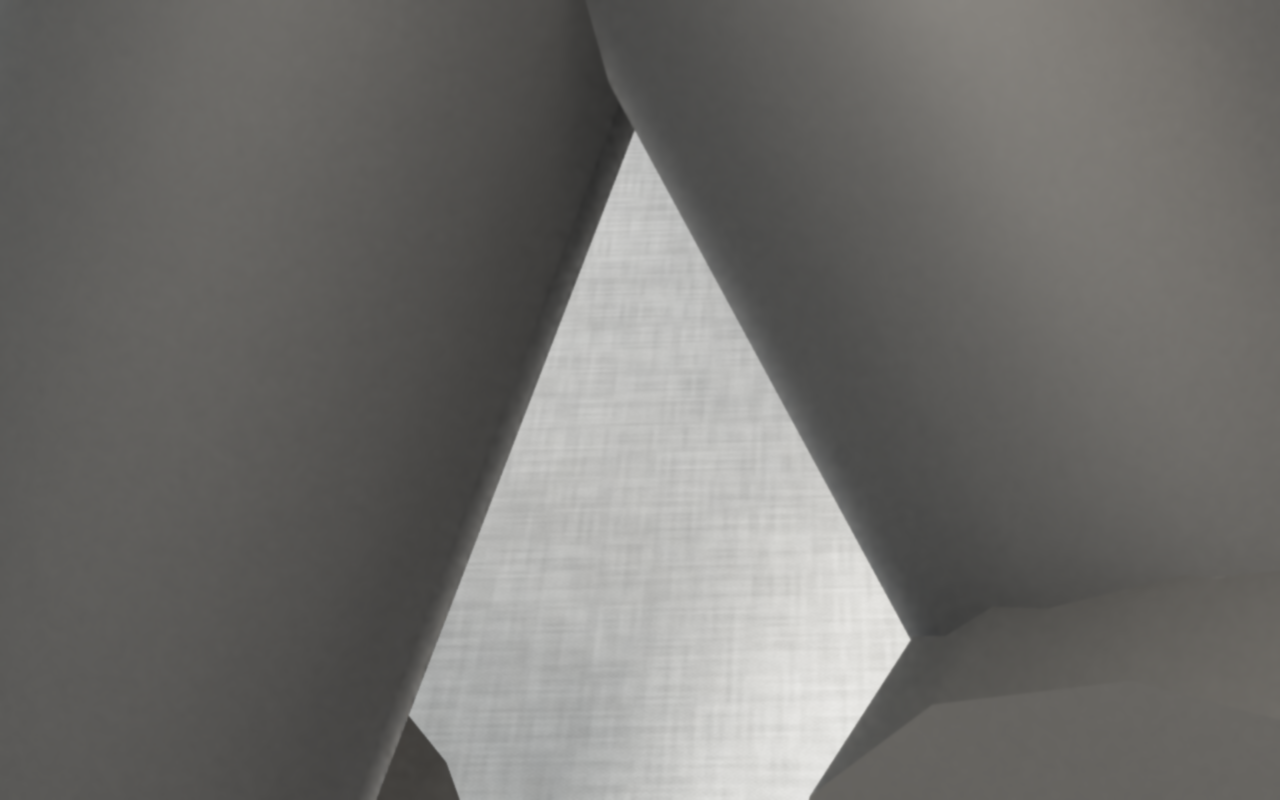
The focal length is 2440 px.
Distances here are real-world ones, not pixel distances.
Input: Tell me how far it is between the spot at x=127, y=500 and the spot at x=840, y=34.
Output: ~0.098 meters
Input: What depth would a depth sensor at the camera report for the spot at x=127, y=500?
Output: I'd estimate 0.272 meters.
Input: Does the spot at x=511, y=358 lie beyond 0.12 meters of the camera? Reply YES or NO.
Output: YES
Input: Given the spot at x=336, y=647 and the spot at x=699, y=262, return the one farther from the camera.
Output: Farther: the spot at x=699, y=262
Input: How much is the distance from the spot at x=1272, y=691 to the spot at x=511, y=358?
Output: Around 0.096 meters.
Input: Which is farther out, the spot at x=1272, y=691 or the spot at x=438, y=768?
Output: The spot at x=438, y=768 is more distant.
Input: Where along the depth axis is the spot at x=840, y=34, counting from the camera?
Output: About 0.229 meters from the camera.
